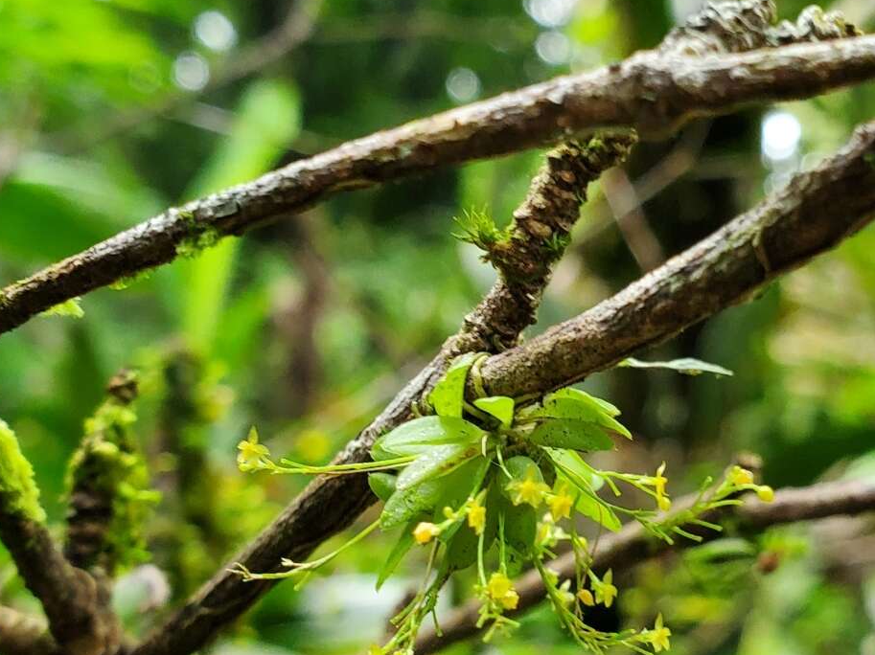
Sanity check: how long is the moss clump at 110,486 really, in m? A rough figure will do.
about 0.05 m
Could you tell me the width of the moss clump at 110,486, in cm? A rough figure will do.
about 2 cm
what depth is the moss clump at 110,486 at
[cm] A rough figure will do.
about 38 cm
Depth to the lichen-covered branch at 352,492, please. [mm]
about 301 mm
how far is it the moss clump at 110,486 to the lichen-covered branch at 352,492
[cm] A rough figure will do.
about 11 cm
